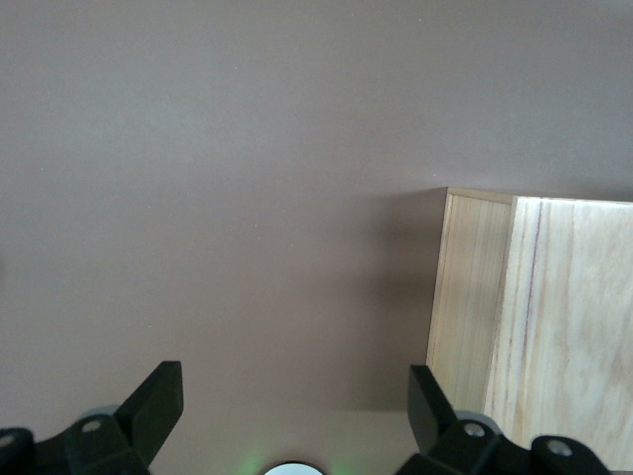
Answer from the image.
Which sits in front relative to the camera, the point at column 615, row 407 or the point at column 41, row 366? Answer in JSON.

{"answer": "point at column 615, row 407"}

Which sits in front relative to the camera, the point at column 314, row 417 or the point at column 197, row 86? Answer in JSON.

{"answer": "point at column 197, row 86"}

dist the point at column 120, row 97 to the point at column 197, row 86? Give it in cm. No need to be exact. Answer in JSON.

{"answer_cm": 12}

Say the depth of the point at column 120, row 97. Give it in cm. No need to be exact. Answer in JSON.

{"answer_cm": 59}

